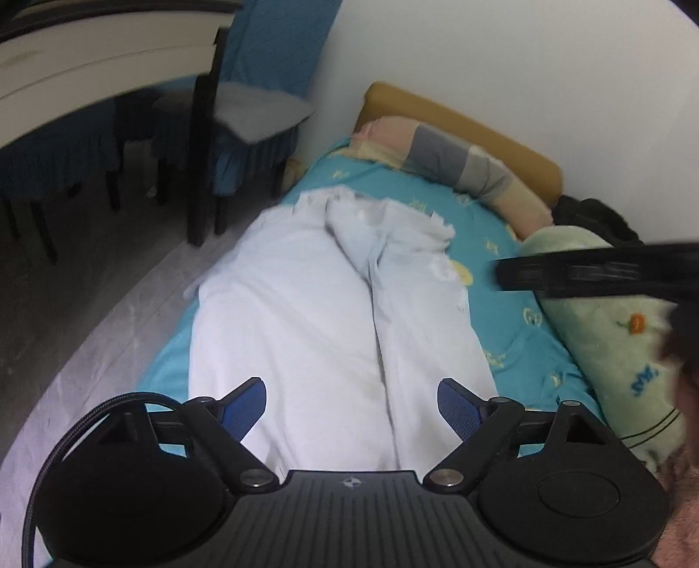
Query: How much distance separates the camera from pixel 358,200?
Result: 62.5 cm.
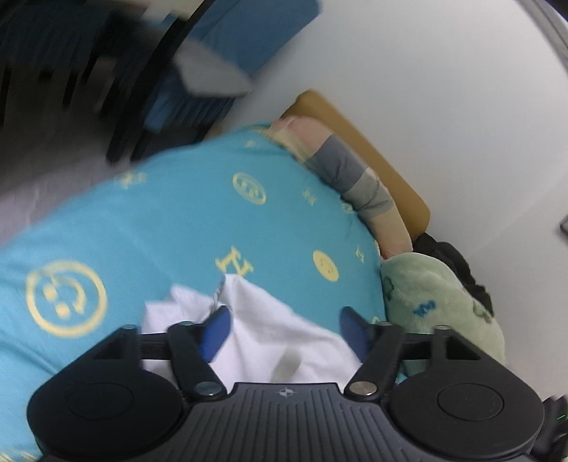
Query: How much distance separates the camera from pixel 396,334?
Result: 9.3 cm.
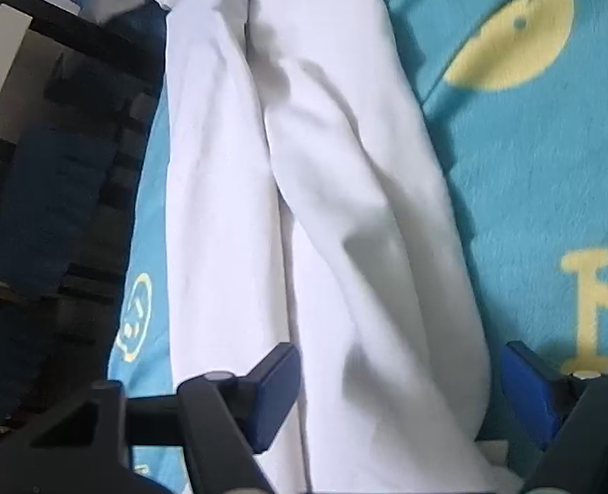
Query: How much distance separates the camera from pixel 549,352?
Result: 15.1 cm.
